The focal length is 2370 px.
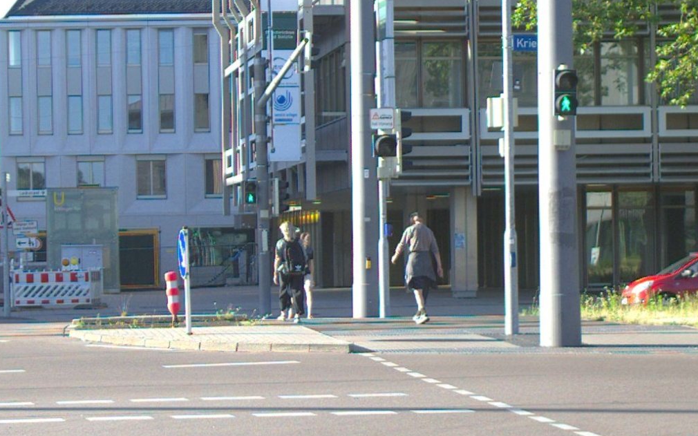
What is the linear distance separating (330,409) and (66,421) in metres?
2.50

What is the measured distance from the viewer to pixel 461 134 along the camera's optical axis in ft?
211

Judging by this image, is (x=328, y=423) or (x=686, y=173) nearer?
(x=328, y=423)

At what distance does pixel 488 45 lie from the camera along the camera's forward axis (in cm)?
6566

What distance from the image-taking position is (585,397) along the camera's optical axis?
843 inches

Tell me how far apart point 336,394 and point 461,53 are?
49.5 metres

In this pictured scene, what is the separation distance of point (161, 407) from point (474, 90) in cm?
4601

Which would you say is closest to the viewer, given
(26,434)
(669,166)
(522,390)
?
(26,434)

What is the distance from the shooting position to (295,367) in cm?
2507

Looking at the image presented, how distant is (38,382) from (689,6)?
45.4m

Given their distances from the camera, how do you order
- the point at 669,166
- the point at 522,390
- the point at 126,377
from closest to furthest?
the point at 522,390 → the point at 126,377 → the point at 669,166

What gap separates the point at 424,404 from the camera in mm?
20773

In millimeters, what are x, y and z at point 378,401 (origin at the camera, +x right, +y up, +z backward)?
(260, -1624, -21064)

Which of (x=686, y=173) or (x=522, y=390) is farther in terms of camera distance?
(x=686, y=173)

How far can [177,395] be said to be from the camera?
70.6 feet

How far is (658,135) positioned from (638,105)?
3.21 ft

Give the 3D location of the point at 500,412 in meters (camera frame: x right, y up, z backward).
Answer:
(1.28, -1.63, -20.11)

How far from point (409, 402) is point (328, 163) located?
44.4 m

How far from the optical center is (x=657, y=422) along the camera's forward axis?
1919cm

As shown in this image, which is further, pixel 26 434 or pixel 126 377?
pixel 126 377

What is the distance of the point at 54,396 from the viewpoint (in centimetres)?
2148

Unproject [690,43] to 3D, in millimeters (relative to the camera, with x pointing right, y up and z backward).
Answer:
(8682, 4404, -60971)

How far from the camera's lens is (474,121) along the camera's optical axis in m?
65.4
